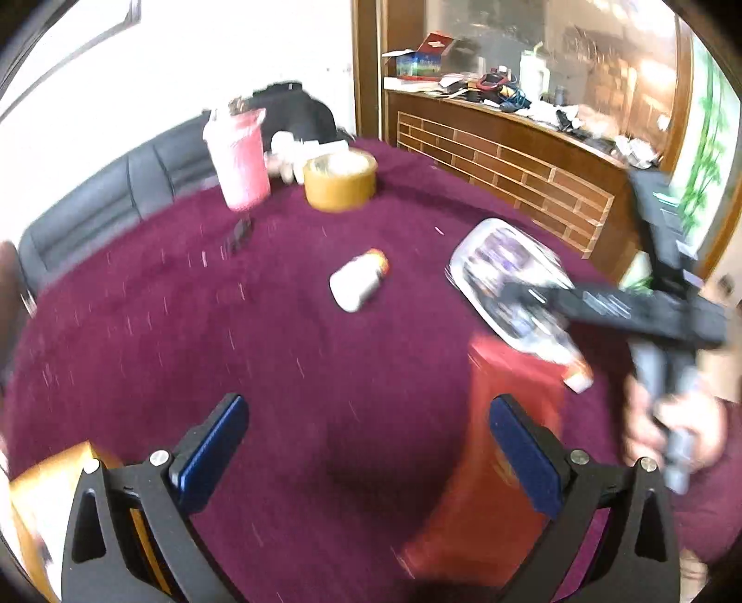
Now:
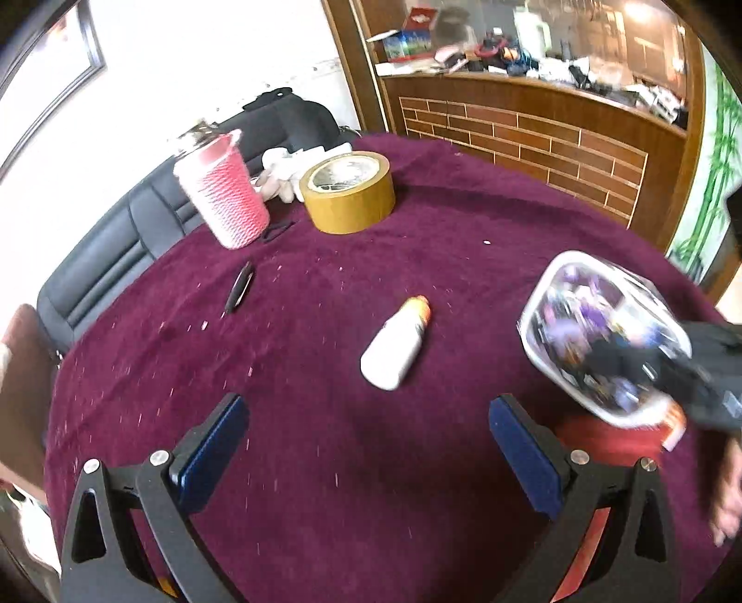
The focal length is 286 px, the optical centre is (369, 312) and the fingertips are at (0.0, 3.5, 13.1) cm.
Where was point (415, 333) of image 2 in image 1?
[375, 275]
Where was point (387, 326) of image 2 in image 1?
[353, 261]
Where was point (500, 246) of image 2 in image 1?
[450, 235]
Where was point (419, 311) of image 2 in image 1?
[380, 263]
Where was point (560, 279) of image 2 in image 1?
[487, 239]
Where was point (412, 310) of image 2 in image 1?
[375, 259]
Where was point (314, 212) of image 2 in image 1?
[310, 189]
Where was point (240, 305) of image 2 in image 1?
[238, 247]
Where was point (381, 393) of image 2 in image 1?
[344, 311]
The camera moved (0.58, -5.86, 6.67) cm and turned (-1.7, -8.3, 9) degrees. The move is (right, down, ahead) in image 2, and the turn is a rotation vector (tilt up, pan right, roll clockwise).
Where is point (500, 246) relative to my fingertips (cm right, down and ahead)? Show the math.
Same point in image 1: (450, 235)
Lens distortion: small
Corrected for the turn = (450, 235) rotated by (1.7, 8.3, -9) degrees = (483, 206)
Disparity in y = 206 - 246 = -40 px
Pixels from centre = 206 - 312 = -106 px
Depth = (focal length * move down - pixels from centre * move ahead) / disparity = (286 * (-5.86) - (-106) * 6.67) / (-40) = (-1675.96 - (-707.02)) / (-40) = -968.94 / (-40) = 24.2 cm
Right of the camera ~ 12.2 cm
Down from the camera ~ -6.1 cm
Offset = (right, down, depth) - fingertips = (12.2, -6.1, 24.2) - (0.0, 3.5, 13.1) = (12.2, -9.6, 11.1) cm
If I closed now, would that point be between the fingertips? no
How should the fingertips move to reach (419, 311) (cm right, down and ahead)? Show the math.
Same point in image 1: (380, 263)
Lens distortion: small
Corrected for the turn = (380, 263) rotated by (1.7, 8.3, -9) degrees = (413, 249)
Disparity in y = 249 - 311 = -62 px
Pixels from centre = 249 - 312 = -63 px
Depth = (focal length * move down - pixels from centre * move ahead) / disparity = (286 * (-5.86) - (-63) * 6.67) / (-62) = (-1675.96 - (-420.21)) / (-62) = -1255.75 / (-62) = 20.3 cm
Right of the camera = (x - centre x) * depth / focal length = (419 - 369) * 20.3 / 286 = 3.5 cm
Down from the camera = (y - centre y) * depth / focal length = (311 - 312) * 20.3 / 286 = -0.1 cm
Offset = (right, down, depth) - fingertips = (3.5, -0.1, 20.3) - (0.0, 3.5, 13.1) = (3.5, -3.6, 7.2) cm
If I closed now, would that point be between the fingertips? no
